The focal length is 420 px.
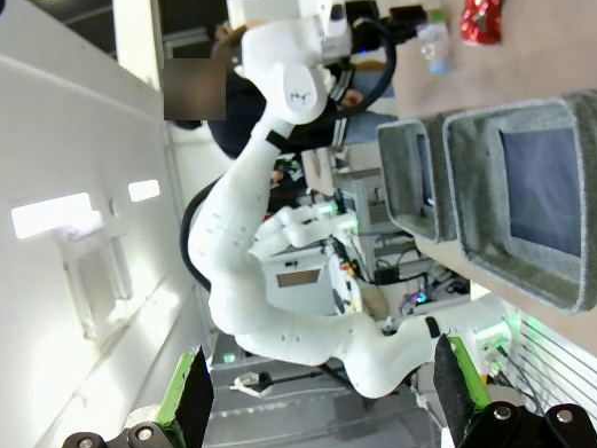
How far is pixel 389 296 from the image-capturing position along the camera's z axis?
2703 millimetres

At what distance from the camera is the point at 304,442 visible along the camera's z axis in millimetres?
3625

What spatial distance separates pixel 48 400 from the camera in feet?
6.125

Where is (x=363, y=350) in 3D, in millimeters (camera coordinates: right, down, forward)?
(138, 265, 854)

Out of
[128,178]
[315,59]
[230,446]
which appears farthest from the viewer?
[128,178]

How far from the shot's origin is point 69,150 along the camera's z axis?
2814 mm

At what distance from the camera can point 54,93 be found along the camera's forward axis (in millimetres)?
2641

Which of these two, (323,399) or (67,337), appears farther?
(323,399)

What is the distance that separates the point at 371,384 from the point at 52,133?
9.046ft

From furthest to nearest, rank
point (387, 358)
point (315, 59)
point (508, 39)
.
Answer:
point (387, 358), point (315, 59), point (508, 39)

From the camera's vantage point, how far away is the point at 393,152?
0.932 meters

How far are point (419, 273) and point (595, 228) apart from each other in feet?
7.256

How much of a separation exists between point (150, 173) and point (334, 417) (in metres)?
3.382

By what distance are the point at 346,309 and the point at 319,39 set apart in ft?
7.243

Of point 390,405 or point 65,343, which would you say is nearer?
point 65,343

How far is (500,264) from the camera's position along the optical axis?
556 millimetres

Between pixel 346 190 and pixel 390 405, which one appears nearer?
pixel 346 190

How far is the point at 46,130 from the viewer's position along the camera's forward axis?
2.484 meters

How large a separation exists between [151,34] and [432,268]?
4.528 m

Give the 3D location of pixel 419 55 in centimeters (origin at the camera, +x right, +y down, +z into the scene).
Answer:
(24.8, -35.0, 79.8)

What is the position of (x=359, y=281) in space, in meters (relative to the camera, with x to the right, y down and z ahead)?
(0.356, 0.335, 2.439)

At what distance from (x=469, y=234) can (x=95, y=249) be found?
9.786 ft

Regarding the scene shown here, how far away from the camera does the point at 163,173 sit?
5209 mm
